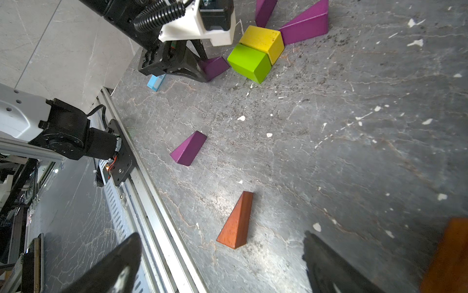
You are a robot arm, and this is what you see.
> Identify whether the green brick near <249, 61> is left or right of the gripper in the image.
Right, judging by the image.
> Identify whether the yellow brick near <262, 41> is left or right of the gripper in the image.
Right, judging by the image.
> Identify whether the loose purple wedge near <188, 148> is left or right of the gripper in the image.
Left, judging by the image.
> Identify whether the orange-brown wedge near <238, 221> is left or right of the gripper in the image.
Right, judging by the image.
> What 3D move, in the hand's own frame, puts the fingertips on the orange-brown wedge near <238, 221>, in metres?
In the end effector's own frame, reaching the orange-brown wedge near <238, 221> takes a move of 0.013 metres to the right, 0.064 metres down and 0.067 metres forward.
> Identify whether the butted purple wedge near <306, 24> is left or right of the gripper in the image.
Right, judging by the image.
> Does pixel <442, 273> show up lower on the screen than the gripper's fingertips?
Yes.
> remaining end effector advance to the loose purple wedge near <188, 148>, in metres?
It's 0.168 metres.
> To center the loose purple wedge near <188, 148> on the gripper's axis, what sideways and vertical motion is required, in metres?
Aligning the claw with the loose purple wedge near <188, 148> in the gripper's frame takes 0.061 metres to the left and 0.030 metres down.
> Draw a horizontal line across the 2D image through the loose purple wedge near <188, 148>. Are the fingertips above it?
No.
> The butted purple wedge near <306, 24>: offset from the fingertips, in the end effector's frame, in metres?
The gripper should go 0.102 metres to the right, 0.125 metres up and 0.195 metres forward.
